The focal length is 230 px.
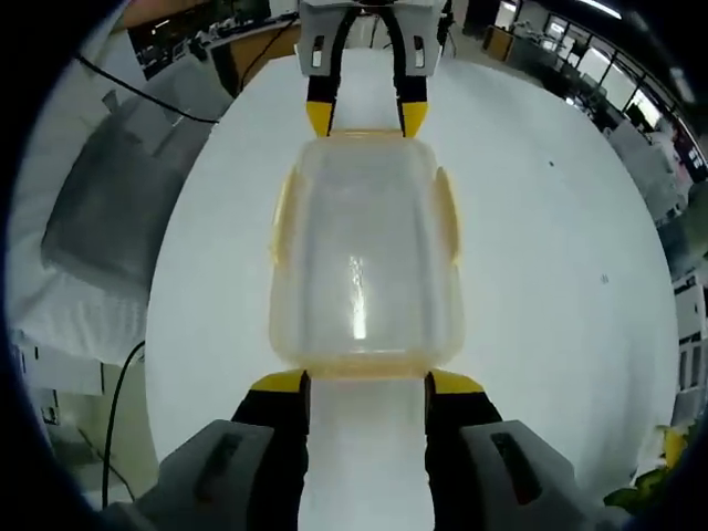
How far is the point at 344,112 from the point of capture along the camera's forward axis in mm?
297

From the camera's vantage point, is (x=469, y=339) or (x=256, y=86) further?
(x=256, y=86)

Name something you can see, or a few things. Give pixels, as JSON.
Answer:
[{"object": "container", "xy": [363, 253]}, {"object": "grey seat", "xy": [111, 199]}]

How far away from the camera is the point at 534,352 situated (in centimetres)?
17.5

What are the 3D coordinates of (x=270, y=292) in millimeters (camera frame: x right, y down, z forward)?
(-83, 21, 198)

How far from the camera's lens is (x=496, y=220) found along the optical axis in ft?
0.75

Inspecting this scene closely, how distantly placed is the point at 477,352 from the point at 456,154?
0.24 m

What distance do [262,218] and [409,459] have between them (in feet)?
0.88

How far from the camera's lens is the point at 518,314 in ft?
0.62

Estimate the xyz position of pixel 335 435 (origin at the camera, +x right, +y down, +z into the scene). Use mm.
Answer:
(-22, 135, 154)

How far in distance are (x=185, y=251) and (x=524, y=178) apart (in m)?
0.45

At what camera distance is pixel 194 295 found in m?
0.20

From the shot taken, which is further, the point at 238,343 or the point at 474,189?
the point at 474,189

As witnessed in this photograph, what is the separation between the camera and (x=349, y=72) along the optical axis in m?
0.36

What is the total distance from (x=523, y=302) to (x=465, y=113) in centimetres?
32.3

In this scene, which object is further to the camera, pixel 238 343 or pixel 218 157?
pixel 218 157

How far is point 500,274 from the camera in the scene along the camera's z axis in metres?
0.20

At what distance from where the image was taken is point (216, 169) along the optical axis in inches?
10.19
